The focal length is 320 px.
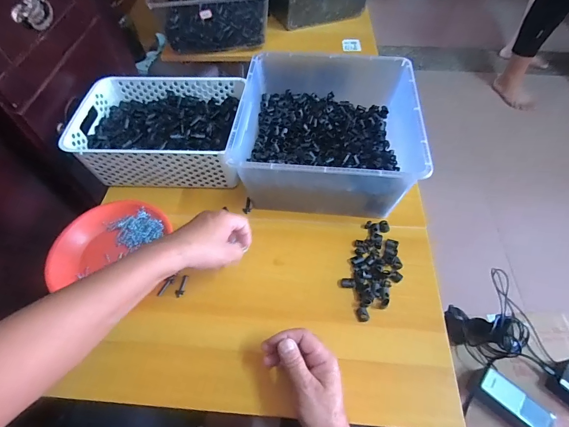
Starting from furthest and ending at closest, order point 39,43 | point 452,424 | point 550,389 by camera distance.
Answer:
point 550,389 > point 39,43 > point 452,424

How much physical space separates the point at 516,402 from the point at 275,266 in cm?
52.4

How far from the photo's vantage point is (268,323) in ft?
1.56

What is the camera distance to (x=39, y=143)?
0.54 meters

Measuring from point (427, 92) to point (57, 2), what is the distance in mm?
1951

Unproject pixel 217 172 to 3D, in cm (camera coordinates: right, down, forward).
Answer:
(-12.0, -7.3, 56.7)

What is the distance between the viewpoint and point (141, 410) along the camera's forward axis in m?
0.45

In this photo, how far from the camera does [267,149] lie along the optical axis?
604mm

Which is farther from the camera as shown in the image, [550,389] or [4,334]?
[550,389]

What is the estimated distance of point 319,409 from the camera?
1.148ft

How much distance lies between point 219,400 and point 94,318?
21.3 cm

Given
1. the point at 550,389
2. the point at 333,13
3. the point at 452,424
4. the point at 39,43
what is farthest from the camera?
the point at 333,13

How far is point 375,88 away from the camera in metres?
0.65

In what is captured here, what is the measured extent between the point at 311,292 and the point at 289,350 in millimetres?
130

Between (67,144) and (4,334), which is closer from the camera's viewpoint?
(4,334)

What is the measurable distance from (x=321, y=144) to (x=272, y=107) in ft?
0.41

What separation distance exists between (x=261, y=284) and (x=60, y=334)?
272mm

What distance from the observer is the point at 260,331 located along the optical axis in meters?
0.47

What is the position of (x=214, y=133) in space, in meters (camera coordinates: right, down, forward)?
(-0.136, -0.155, 0.619)

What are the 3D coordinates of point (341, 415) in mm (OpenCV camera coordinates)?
(64, 229, 360)

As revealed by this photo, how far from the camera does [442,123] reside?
79.83 inches

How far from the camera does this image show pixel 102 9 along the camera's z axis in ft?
2.20

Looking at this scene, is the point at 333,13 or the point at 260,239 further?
the point at 333,13
